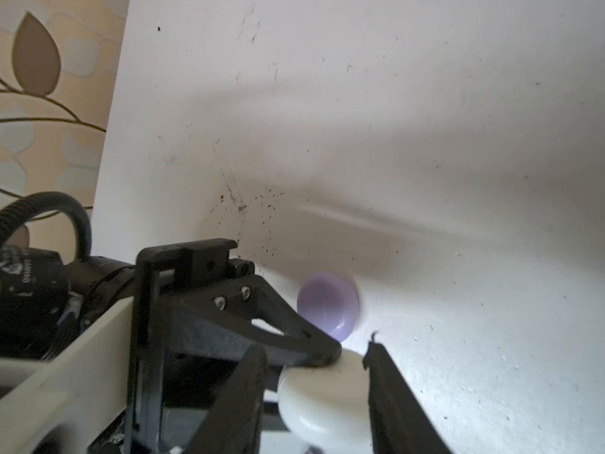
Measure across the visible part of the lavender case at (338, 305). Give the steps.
Actual size ~ 4.8 cm
Edges: (302, 282), (360, 319)
Size in the image = sqrt((360 - 302)**2 + (319 - 282)**2) = 69 px
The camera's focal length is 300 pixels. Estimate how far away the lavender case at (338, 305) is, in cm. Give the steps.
Depth = focal length * actual size / size in the image = 300 * 4.8 / 69 = 20.9 cm
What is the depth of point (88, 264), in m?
0.209
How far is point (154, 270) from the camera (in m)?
0.153
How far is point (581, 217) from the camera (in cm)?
15.9
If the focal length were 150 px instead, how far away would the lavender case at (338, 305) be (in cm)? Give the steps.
Depth = focal length * actual size / size in the image = 150 * 4.8 / 69 = 10.4 cm
